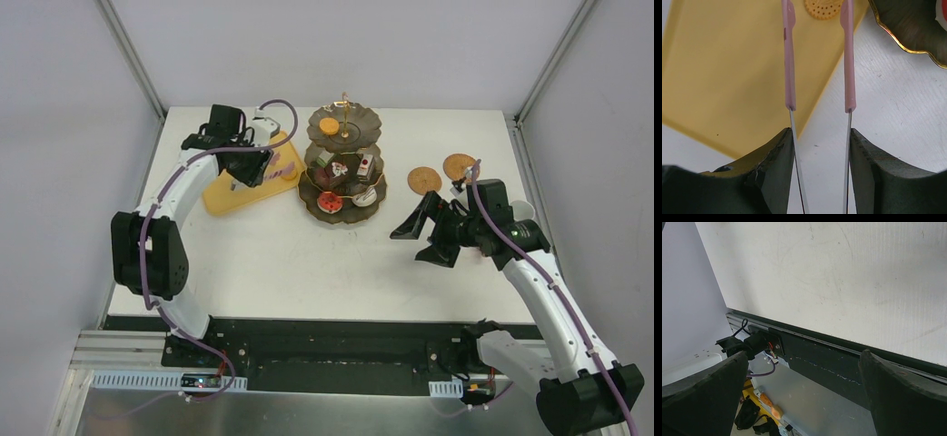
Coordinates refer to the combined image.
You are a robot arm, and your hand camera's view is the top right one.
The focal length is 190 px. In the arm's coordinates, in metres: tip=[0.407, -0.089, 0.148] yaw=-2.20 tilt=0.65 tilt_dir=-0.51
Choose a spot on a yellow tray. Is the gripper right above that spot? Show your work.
Yellow tray: at (721, 67)
Where the gripper would land: (830, 101)
Error right in the picture ≈ -0.157 m
Error up in the picture ≈ 0.046 m
Picture right, in the arm's axes = (cos(yaw), sin(yaw)) = (cos(-2.20), sin(-2.20)) = (-0.589, -0.808)
Picture up, in the arm's axes = (-sin(yaw), cos(yaw)) = (0.808, -0.589)
Move = error right · picture right + error up · picture up = -0.157 · (-0.589, -0.808) + 0.046 · (0.808, -0.589) = (0.130, 0.100) m
New position = tip + move = (0.407, -0.089) + (0.130, 0.100) = (0.537, 0.011) m
Distance to move = √(0.130² + 0.100²) = 0.164 m
Lined up (within 0.02 m)? 0.164 ≥ 0.02, so no
